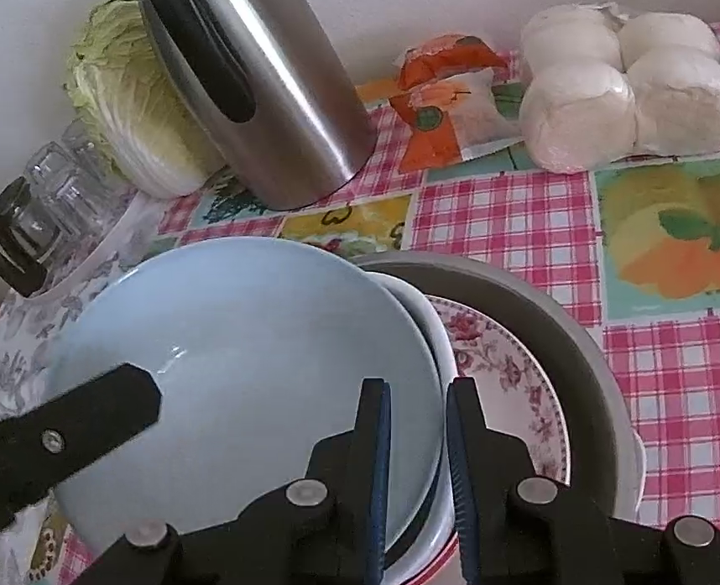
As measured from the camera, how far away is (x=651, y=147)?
28.2 cm

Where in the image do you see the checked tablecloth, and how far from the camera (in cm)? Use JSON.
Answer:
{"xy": [706, 382], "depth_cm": 20.9}

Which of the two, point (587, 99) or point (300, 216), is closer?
point (587, 99)

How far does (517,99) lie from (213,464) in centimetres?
34.4

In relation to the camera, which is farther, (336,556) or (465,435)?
(465,435)

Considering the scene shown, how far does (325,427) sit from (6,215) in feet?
1.907

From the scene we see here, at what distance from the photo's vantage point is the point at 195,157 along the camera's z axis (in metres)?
0.465

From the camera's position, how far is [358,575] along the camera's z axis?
0.222 ft

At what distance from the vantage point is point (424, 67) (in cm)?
39.7

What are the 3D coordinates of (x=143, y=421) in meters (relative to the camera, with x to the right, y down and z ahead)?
(-0.057, 0.034, 0.125)

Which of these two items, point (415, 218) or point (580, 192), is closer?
point (580, 192)

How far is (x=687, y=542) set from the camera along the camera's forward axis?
60 mm

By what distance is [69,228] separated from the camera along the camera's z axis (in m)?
0.525

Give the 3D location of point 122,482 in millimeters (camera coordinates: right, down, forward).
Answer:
(-74, 59, 139)

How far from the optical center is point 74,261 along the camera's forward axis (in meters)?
0.572

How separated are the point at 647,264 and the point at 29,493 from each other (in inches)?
11.51

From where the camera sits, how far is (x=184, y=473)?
0.481 feet

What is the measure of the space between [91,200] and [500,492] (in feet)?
1.871
